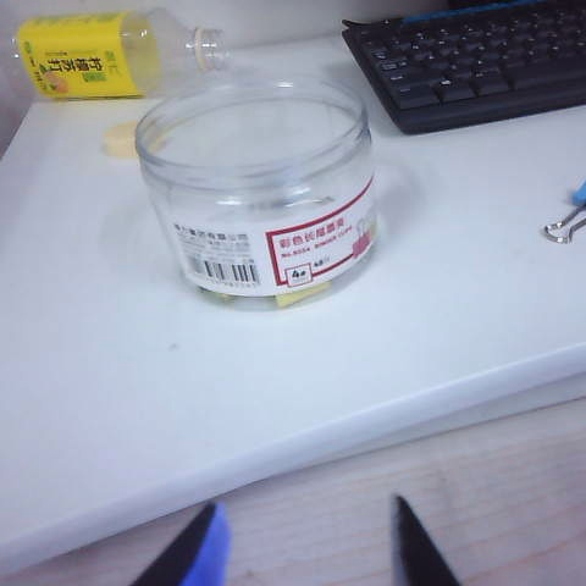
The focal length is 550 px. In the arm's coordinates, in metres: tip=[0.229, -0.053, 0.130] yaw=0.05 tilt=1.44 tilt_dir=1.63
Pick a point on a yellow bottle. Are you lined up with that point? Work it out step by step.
Yellow bottle: at (83, 71)
Going straight down, the gripper lands: below the picture
Gap right in the picture: about -0.208 m
Gap up in the picture: about 0.385 m
Picture right, in the arm's axes = (cos(yaw), sin(yaw)) = (cos(0.05), sin(0.05)) = (0.999, 0.050)
Picture up, in the arm's axes = (-sin(yaw), cos(yaw)) = (-0.050, 0.999)
Move = gap right * picture right + gap up * picture up = -0.208 * (0.999, 0.050) + 0.385 * (-0.050, 0.999) = (-0.227, 0.374) m
New position = tip + move = (0.229, -0.053) + (-0.227, 0.374) = (0.002, 0.321) m
Distance to move = sqrt((-0.227)^2 + 0.374^2) = 0.437 m
Lined up (within 0.02 m)? 0.437 >= 0.02, so no
